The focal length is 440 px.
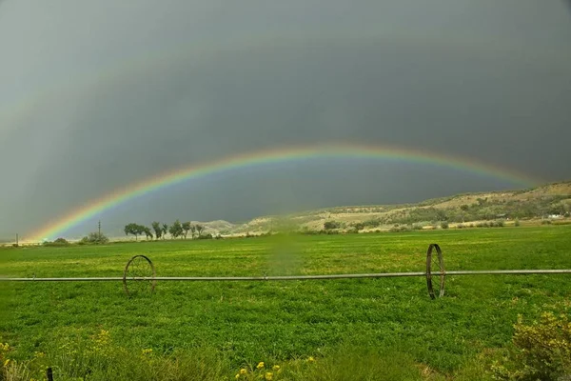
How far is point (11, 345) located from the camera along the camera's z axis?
9.05 metres

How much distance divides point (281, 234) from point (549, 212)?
7981 centimetres

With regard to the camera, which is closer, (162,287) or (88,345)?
(88,345)

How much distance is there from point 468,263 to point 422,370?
1855cm

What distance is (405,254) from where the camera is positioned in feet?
106

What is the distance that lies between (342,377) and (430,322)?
6.12m

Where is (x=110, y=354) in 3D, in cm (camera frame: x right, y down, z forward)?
(-187, 176, 472)

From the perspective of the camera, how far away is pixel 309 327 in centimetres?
934

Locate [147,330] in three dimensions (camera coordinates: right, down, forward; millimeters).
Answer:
(-3007, 3048, 9633)

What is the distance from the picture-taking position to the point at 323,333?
8.67 m

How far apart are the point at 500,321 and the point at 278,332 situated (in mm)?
4600

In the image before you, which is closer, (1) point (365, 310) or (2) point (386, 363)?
(2) point (386, 363)

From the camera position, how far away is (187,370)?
4391mm

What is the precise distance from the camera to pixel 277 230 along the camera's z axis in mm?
7004

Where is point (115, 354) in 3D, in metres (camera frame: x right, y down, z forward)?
(-1.82, 1.76, 4.71)

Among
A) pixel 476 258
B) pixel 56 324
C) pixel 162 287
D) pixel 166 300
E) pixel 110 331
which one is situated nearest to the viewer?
pixel 110 331

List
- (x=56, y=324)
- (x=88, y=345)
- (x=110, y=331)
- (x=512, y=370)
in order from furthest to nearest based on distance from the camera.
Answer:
(x=56, y=324)
(x=110, y=331)
(x=88, y=345)
(x=512, y=370)

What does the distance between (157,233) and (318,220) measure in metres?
74.6

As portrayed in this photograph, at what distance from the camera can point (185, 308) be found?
12188mm

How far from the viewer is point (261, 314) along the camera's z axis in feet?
36.0

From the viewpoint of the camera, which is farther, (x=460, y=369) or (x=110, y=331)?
(x=110, y=331)

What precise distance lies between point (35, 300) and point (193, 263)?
17.1 m

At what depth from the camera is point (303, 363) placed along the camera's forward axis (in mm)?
6340
